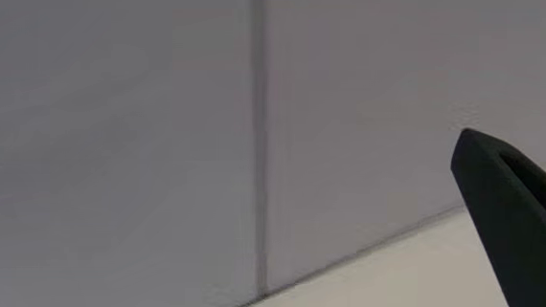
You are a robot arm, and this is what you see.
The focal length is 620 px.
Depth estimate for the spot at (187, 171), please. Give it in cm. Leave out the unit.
33.7
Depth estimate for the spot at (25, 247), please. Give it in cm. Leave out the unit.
30.8
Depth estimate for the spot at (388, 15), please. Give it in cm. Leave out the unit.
33.9
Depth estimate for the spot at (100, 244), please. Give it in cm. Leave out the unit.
33.7
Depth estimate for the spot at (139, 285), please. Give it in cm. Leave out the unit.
38.5
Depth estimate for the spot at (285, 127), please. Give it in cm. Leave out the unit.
35.3
